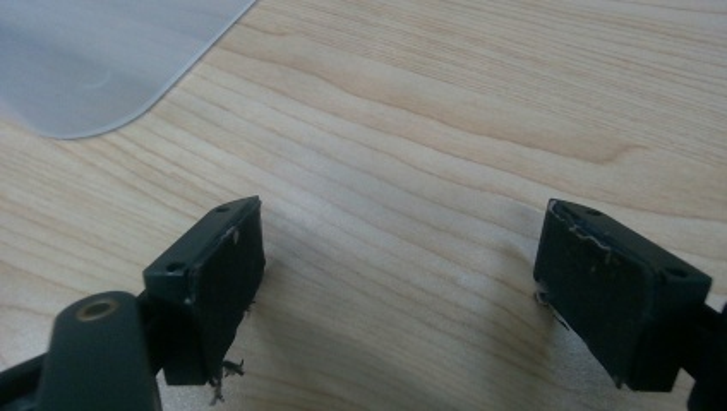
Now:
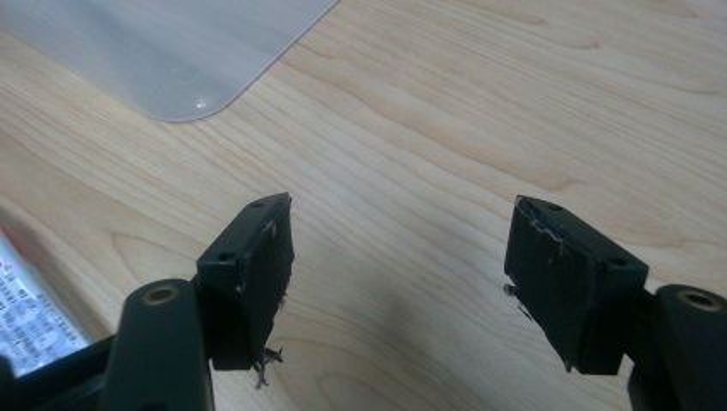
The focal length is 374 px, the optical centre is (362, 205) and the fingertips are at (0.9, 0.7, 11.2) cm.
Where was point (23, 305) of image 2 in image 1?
out of view
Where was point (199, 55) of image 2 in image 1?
[113, 52]
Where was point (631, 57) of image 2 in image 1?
out of view
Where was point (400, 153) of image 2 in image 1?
[385, 140]
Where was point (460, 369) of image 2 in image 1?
out of view
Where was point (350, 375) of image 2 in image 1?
out of view
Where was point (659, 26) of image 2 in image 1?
out of view
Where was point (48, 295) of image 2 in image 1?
out of view
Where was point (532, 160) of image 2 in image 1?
[565, 126]
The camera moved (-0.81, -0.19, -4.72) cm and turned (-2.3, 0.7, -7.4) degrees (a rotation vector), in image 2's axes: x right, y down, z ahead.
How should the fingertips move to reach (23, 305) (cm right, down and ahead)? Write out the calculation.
Match in image 1: out of view, so can't triangulate
Depth ≈ 11.8 cm
Right of the camera = (x - centre x) · depth / focal length = (23 - 362) · 11.8 / 374 = -10.7 cm
Down from the camera = (y - centre y) · depth / focal length = (305 - 205) · 11.8 / 374 = 3.2 cm
From the fingertips = (right, down, depth) - fingertips = (-10.7, 3.2, 11.8) - (0.9, 0.7, 11.2) = (-11.6, 2.5, 0.6) cm
Between the fingers? no
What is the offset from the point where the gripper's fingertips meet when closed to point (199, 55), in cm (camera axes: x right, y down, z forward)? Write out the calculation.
Match in image 1: (113, 52)
Lens distortion: small
With the camera's turn undone = (113, 52) rotated by (2.3, -0.7, 7.4) degrees = (125, 1)
Shift in x = 125 - 199 = -74 px
Pixels from centre = 125 - 362 = -237 px
Depth = (focal length · move right - pixels from centre · move ahead) / shift = (374 · (-0.81) - (-237) · (-4.72)) / (-74) = (-302.94 - 1118.64) / (-74) = -1421.58 / (-74) = 19.2 cm
Right of the camera = (x - centre x) · depth / focal length = (199 - 362) · 19.2 / 374 = -8.4 cm
Down from the camera = (y - centre y) · depth / focal length = (55 - 205) · 19.2 / 374 = -7.7 cm
From the fingertips = (right, down, depth) - fingertips = (-8.4, -7.7, 19.2) - (0.9, 0.7, 11.2) = (-9.3, -8.4, 8.0) cm
Between the fingers? no
